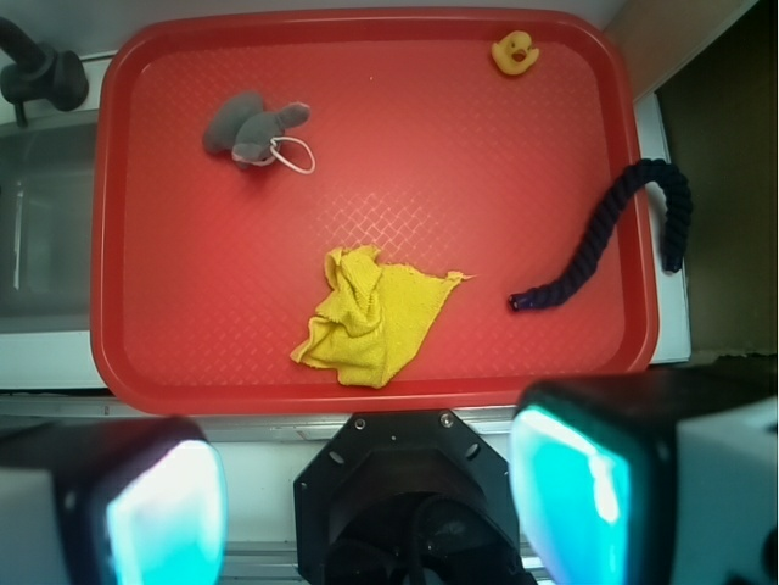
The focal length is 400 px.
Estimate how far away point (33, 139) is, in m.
0.31
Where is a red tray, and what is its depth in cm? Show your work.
Pixel: (366, 390)
Edges: (94, 215), (647, 206)
Span in the image = sqrt((647 - 94)**2 + (215 - 206)**2) = 553 px
True span ~ 41.1 cm
Depth = focal length * true span / span in the image = 400 * 41.1 / 553 = 29.7 cm
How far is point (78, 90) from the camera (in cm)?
30.3
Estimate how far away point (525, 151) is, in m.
0.31
